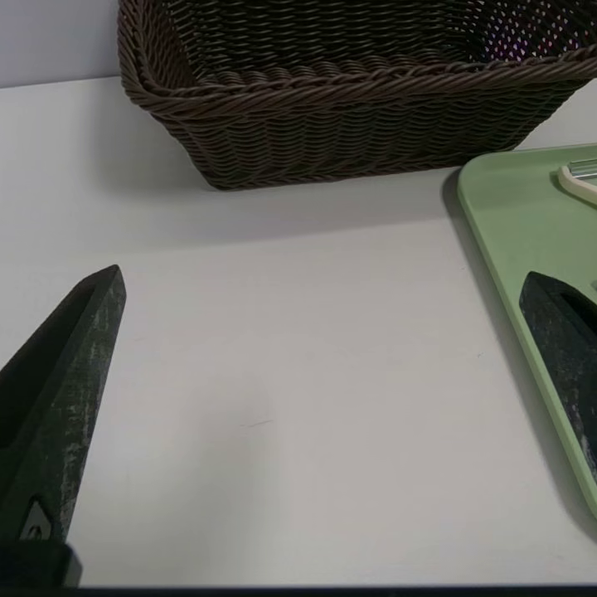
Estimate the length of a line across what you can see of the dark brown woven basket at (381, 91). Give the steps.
True size ~ 26.1 cm
Edge pixels: (126, 95), (572, 95)
Size in pixels = 572 - 126 = 446 px
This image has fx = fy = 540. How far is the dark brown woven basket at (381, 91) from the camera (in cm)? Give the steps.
Depth = focal length * true size / size in pixels = 540 * 26.1 / 446 = 31.6 cm
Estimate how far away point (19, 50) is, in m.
0.45
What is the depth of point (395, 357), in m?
0.30
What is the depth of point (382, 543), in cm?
24.5
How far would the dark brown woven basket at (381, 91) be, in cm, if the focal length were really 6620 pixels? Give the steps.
Depth = focal length * true size / size in pixels = 6620 * 26.1 / 446 = 387.4 cm
